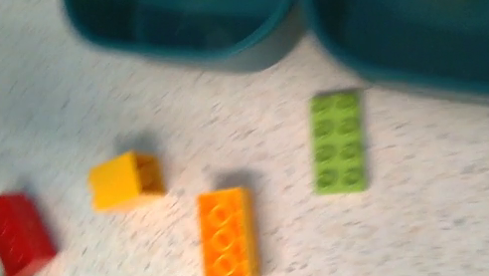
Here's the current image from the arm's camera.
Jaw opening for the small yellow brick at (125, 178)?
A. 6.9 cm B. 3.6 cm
B
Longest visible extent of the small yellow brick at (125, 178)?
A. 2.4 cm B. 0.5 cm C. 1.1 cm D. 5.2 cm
D
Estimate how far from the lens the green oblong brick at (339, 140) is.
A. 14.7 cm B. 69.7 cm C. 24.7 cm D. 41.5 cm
C
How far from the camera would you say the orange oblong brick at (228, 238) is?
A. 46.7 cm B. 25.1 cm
B
